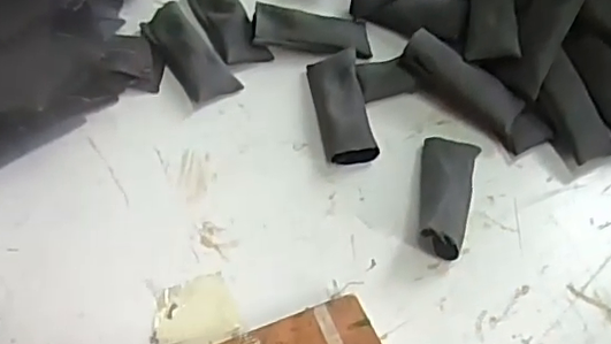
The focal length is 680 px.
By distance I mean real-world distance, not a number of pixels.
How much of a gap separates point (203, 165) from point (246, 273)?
0.096 meters

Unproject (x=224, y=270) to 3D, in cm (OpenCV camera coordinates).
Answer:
(-5.4, 6.6, 45.2)

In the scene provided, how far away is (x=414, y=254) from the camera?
1.540 feet

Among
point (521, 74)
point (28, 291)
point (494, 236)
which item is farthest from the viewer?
point (521, 74)

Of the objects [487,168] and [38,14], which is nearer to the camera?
[38,14]

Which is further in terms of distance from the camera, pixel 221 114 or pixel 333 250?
pixel 221 114

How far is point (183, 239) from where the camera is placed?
0.464m

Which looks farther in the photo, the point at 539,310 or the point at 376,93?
the point at 376,93

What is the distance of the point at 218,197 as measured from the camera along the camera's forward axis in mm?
489

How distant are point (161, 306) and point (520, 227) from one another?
259mm

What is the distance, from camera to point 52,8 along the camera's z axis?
47.9cm

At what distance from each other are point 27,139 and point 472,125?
33.8 centimetres

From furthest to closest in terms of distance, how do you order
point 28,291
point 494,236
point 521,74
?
point 521,74 > point 494,236 > point 28,291

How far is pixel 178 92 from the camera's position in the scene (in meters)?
0.547

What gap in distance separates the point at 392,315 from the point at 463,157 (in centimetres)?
14.2

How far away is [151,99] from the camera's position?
537 millimetres

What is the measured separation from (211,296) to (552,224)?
0.251 meters

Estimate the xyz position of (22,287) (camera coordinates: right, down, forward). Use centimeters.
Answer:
(-18.3, 7.4, 43.7)

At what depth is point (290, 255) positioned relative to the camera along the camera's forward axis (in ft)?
1.522

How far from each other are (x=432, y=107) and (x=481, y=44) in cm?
6.3

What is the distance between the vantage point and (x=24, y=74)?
1.536 ft

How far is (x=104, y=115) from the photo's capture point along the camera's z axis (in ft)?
1.701

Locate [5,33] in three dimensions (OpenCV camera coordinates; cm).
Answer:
(-20.2, -9.3, 45.8)
